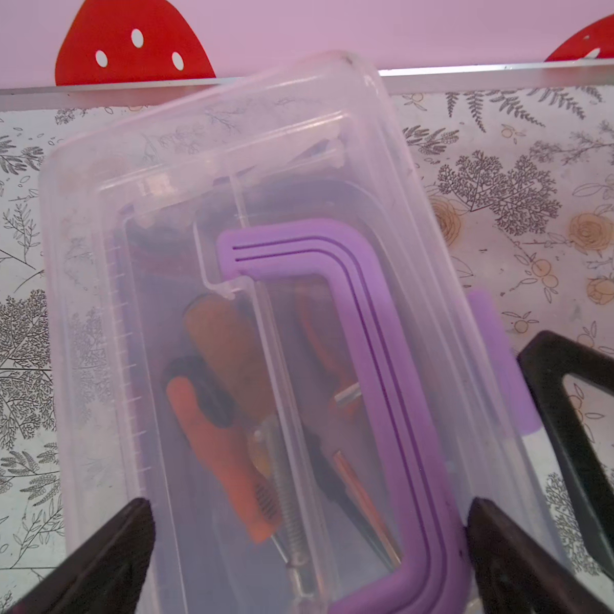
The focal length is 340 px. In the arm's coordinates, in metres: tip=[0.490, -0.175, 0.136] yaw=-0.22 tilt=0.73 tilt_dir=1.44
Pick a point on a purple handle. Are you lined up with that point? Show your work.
Purple handle: pixel (323, 248)
Spot straight below the gripper: (326, 463)
Gap right in the picture: about 0.004 m
Gap up in the picture: about 0.080 m
Picture right, in the arm's axes = (cos(yaw), sin(yaw)) = (cos(-0.22), sin(-0.22)) = (0.976, -0.218)
Picture up, in the arm's axes = (-sin(yaw), cos(yaw)) = (0.218, 0.976)
Move = gap right * picture right + gap up * picture up = 0.004 * (0.976, -0.218) + 0.080 * (0.218, 0.976) = (0.021, 0.077) m
Goal = tip + move = (0.490, -0.175) + (0.021, 0.077) = (0.511, -0.098) m
Distance to move = sqrt(0.021^2 + 0.077^2) = 0.080 m
Lined up (within 0.02 m)? 0.080 >= 0.02, so no
